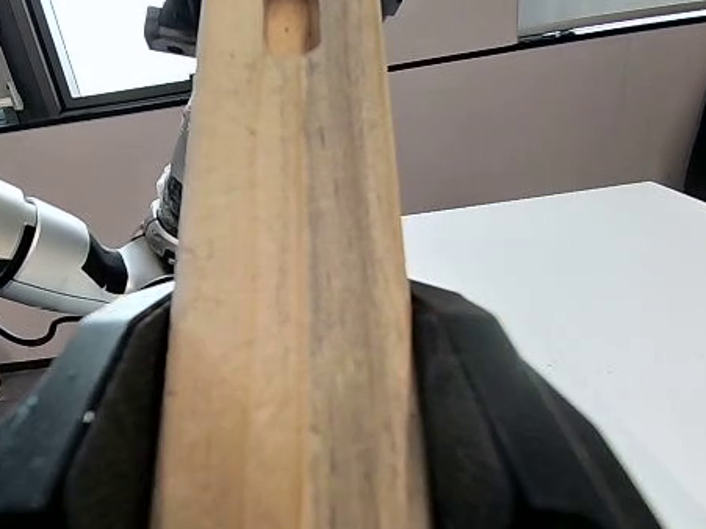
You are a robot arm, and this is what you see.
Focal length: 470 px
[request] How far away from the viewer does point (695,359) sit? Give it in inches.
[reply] 18.1 in
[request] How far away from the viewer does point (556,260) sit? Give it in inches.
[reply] 25.9 in
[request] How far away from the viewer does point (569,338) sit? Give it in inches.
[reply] 20.0 in
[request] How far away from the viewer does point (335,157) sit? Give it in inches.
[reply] 3.5 in
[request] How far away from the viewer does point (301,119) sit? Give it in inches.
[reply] 3.6 in
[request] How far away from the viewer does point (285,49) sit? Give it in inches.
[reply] 4.0 in
